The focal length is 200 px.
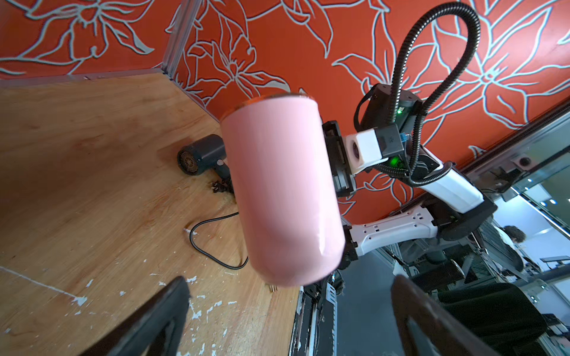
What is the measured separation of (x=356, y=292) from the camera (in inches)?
25.30

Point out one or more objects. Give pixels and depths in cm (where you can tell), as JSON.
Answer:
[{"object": "dark hair dryer", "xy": [202, 154], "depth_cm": 48.4}, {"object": "barrel", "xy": [280, 191]}, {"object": "black cord", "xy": [207, 254]}]

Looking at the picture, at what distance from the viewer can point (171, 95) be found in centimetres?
64.1

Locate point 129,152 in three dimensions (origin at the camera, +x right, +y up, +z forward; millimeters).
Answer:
(-352, 41, 442)

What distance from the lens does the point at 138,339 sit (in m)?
0.061

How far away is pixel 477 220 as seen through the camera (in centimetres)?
44.7

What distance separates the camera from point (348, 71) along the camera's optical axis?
63.3cm

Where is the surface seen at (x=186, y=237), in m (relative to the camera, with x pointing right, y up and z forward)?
(-0.209, -0.124, 0.408)

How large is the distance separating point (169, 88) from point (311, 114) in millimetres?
702

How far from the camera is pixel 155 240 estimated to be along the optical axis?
0.370 meters

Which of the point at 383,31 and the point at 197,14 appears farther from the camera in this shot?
the point at 197,14

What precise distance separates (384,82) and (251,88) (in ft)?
1.452

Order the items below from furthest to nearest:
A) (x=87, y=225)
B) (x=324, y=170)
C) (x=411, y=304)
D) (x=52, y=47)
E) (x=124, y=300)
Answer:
(x=52, y=47) > (x=87, y=225) > (x=124, y=300) > (x=324, y=170) > (x=411, y=304)

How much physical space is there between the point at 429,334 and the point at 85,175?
512 millimetres

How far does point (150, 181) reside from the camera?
1.417ft

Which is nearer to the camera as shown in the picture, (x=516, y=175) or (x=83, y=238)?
(x=83, y=238)

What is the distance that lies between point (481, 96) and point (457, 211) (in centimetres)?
36.8

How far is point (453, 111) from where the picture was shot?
2.029 feet
